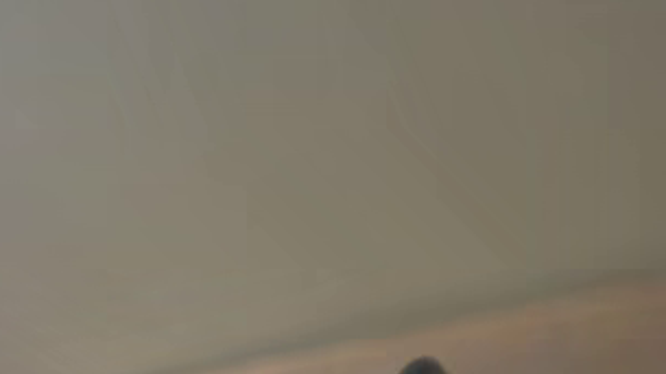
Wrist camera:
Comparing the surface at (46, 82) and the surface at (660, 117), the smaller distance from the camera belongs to the surface at (660, 117).
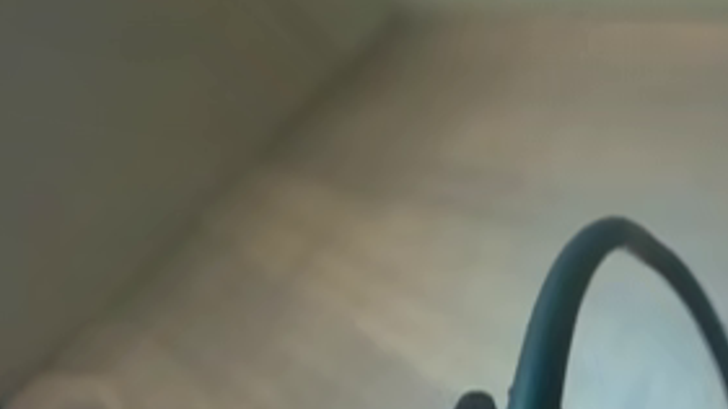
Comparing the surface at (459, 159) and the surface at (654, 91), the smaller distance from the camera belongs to the surface at (654, 91).
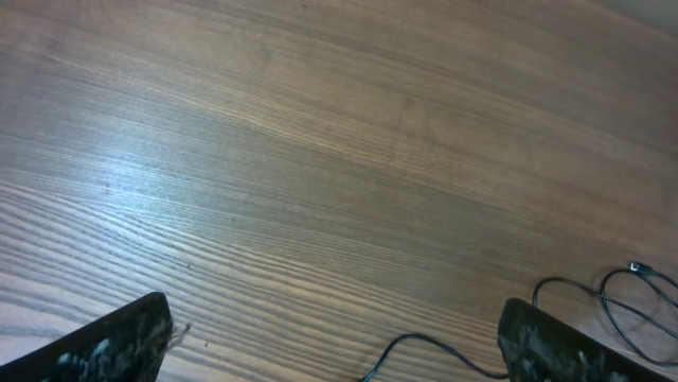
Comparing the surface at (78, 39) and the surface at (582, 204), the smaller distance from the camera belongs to the surface at (78, 39).
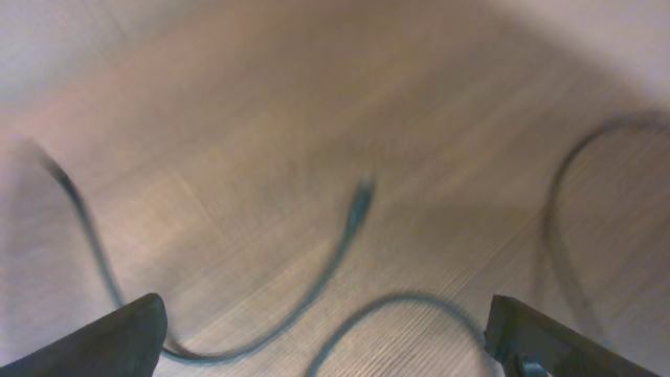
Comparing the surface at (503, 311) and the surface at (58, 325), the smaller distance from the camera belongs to the surface at (503, 311).
